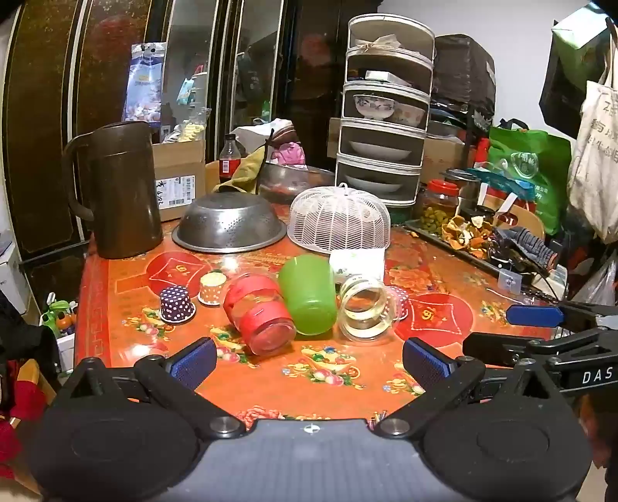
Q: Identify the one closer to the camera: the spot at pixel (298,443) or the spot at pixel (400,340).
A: spot at pixel (298,443)
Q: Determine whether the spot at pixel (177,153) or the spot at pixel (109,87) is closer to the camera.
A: spot at pixel (177,153)
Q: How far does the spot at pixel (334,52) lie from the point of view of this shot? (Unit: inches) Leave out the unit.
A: 48.7
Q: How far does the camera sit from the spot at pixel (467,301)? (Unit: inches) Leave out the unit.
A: 17.5
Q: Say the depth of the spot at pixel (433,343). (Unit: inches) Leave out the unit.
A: 13.7
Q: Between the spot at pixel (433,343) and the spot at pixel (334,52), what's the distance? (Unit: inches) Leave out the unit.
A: 62.4
